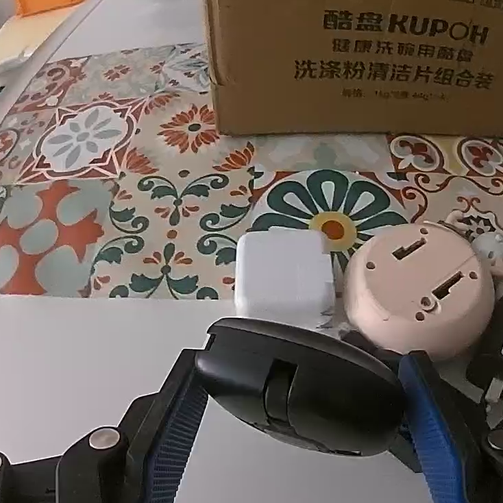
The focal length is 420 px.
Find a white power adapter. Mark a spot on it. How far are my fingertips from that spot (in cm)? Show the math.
Where the fingertips would meet: at (302, 361), depth: about 13.1 cm
White power adapter: at (282, 266), depth: about 18.8 cm
Forward = object depth - fingertip depth = 18.8 - 13.1 = 5.7 cm
Right of the fingertips: about -0.9 cm
Down from the fingertips: about -2.8 cm
Total distance = sqrt(forward^2 + right^2 + down^2) = sqrt(5.7^2 + (-0.9)^2 + (-2.8)^2) = 6.4 cm
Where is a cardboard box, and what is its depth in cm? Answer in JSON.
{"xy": [351, 16], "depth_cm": 20.8}
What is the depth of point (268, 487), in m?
0.156
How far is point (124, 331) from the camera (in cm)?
19.5
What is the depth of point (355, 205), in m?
0.248
